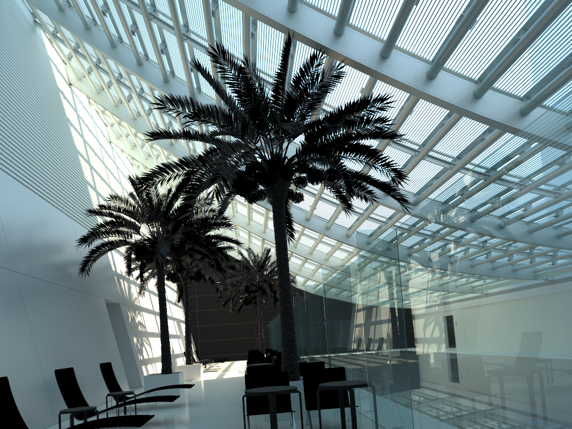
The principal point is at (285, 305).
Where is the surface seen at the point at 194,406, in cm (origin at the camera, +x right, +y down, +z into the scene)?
(-212, 235, 1123)

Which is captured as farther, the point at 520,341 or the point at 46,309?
the point at 46,309

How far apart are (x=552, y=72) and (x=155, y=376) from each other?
11.7 metres

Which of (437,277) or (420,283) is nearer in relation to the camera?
(437,277)

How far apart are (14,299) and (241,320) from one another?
2968cm

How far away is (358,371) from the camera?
8.58 m

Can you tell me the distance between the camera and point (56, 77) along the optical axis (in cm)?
1881

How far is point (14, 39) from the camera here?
14.8 meters

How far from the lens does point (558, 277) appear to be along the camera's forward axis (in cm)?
292

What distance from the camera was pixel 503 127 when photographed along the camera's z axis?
9320mm

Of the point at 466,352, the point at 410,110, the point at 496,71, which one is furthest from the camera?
the point at 410,110

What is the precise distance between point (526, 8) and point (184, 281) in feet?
88.7

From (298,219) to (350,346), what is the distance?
13.3 metres

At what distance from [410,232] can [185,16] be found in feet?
31.3

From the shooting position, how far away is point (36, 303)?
10.8 meters

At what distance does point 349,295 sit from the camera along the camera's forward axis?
28.7ft

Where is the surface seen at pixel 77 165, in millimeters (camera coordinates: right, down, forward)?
(-7751, -5203, 18092)

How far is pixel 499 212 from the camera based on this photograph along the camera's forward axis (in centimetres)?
354

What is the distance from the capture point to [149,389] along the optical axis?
13899 mm

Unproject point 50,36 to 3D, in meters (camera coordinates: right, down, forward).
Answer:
(-8.67, -9.89, 17.93)

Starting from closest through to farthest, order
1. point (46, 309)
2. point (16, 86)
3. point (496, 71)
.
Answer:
point (496, 71)
point (46, 309)
point (16, 86)

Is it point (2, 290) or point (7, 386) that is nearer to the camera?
point (7, 386)

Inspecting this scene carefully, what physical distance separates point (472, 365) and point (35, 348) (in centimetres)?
901
